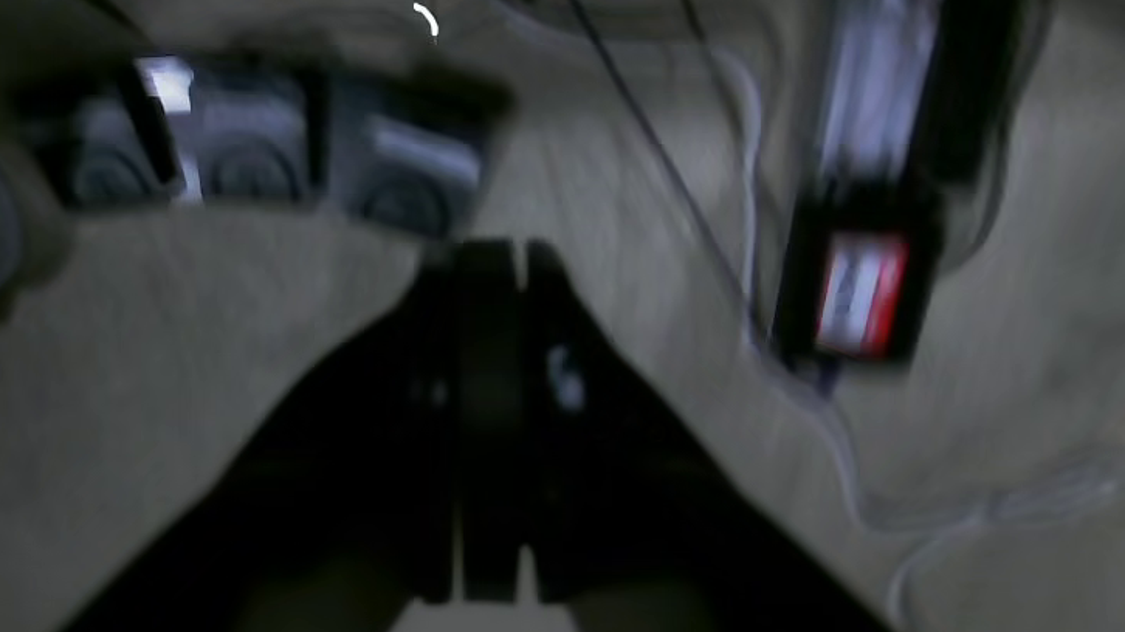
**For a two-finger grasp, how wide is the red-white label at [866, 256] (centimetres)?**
Close to 5.1cm.

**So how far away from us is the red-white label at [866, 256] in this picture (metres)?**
Maybe 0.596m.

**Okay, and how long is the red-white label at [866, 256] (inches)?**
Approximately 3.6in.

